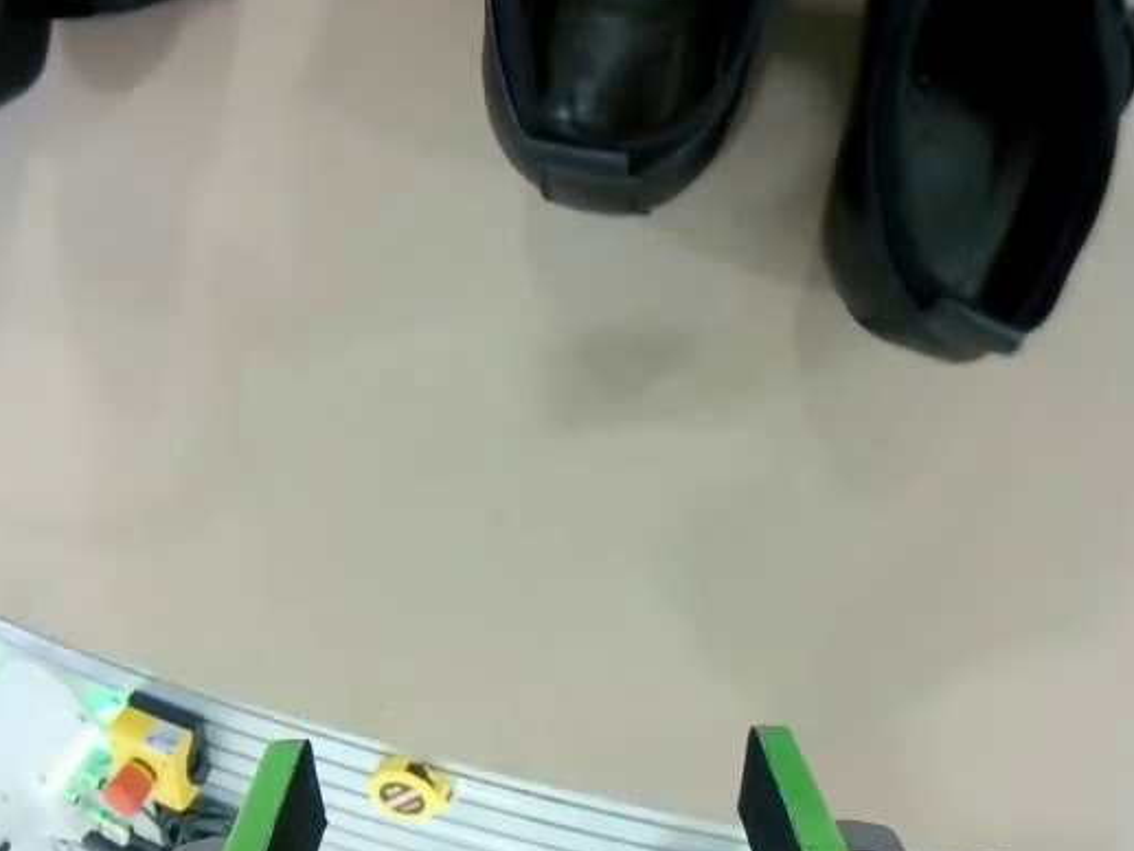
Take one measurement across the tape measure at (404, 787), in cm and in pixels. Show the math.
Real span: about 6.4 cm
Edges: (375, 773), (446, 808)
Apparent span = sqrt((446 - 375)^2 + (808 - 773)^2) = 79 px
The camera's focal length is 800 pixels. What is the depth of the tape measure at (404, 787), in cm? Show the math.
Depth = focal length * real span / apparent span = 800 * 6.4 / 79 = 64.8 cm
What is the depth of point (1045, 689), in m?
0.313
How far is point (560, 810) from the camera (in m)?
0.614
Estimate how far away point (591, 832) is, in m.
0.620
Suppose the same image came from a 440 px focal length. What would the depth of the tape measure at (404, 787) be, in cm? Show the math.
Depth = focal length * real span / apparent span = 440 * 6.4 / 79 = 35.6 cm
